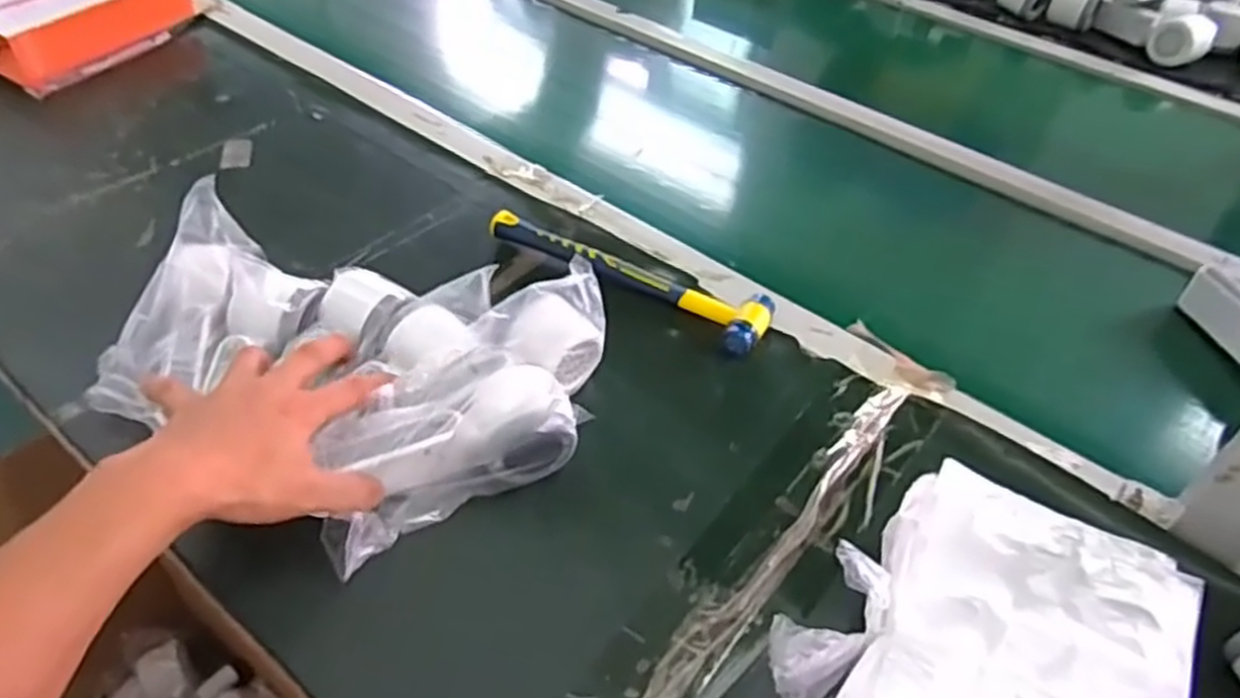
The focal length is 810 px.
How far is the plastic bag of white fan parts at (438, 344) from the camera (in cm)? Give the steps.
Edge pixels: (104, 353), (572, 457)
Physical size across the view ~ 30.5 cm
Size in pixels = sqrt((572 - 104)**2 + (457 - 353)**2) = 479 px
Depth = focal length * physical size / size in pixels = 810 * 30.5 / 479 = 51.6 cm
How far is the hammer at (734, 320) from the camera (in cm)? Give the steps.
Edge pixels: (490, 233), (770, 326)
Physical size across the view ~ 23.9 cm
Size in pixels = sqrt((770 - 490)**2 + (326 - 233)**2) = 295 px
Depth = focal length * physical size / size in pixels = 810 * 23.9 / 295 = 65.6 cm
